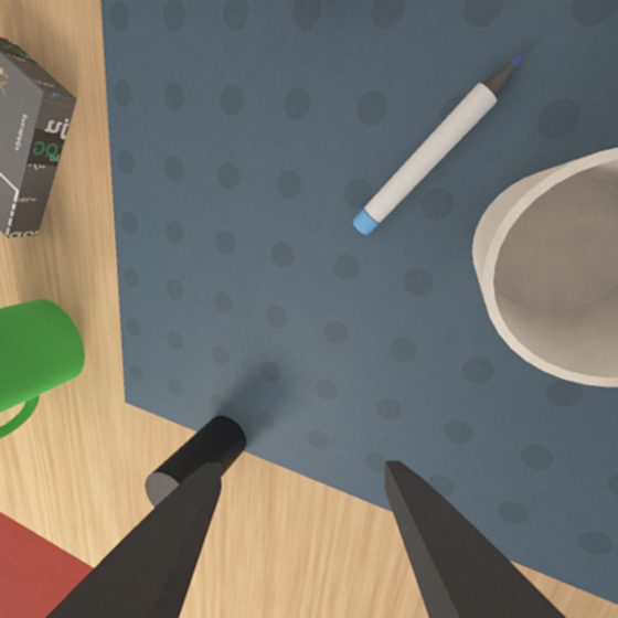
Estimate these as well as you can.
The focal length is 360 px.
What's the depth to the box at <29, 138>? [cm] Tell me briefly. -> 24.3 cm.
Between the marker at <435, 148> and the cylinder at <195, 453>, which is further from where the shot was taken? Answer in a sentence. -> The cylinder is further away.
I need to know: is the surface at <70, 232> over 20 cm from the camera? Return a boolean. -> True
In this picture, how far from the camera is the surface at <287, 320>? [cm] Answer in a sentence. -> It's about 23.4 cm away.
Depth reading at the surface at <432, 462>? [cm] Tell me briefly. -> Close to 22.4 cm.
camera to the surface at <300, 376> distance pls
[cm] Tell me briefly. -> About 24.3 cm from the camera.
